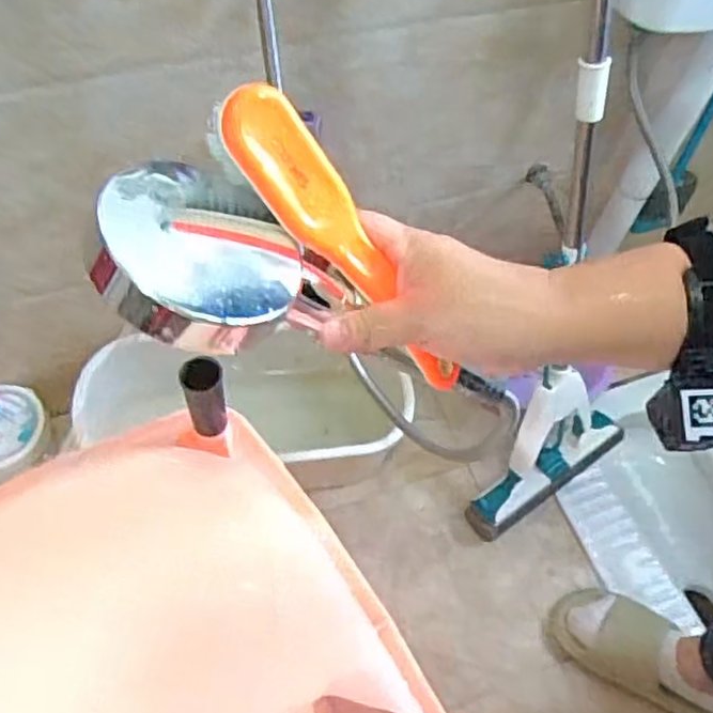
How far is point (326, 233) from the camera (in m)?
0.357
